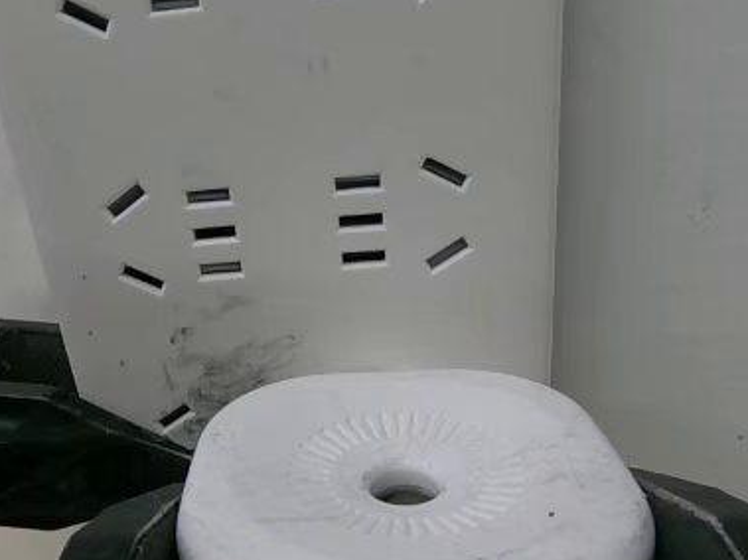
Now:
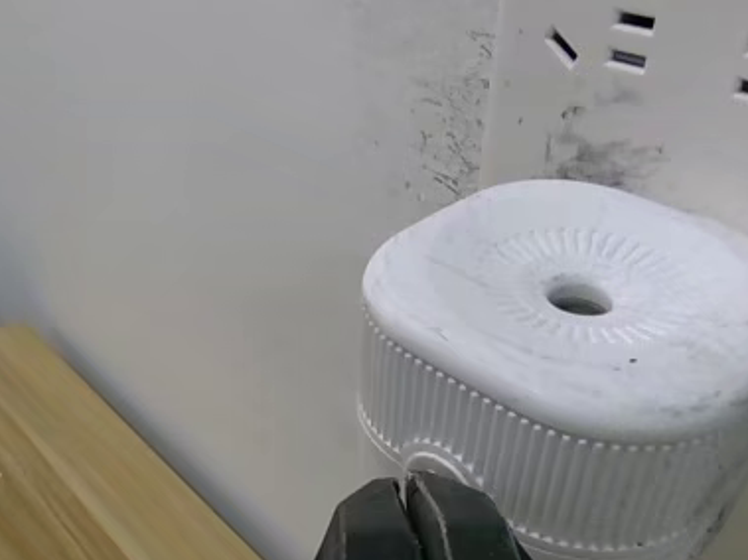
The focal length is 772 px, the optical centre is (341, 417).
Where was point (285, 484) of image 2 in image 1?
out of view
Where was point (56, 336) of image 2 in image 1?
out of view
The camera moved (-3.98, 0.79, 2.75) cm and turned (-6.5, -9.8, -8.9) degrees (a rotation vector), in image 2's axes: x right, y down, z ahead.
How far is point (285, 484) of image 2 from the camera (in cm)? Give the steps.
Match in image 1: out of view, so can't triangulate
Depth by eye: about 36.8 cm
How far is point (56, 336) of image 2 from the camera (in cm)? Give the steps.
Match in image 1: out of view, so can't triangulate
Depth by eye: about 55.0 cm
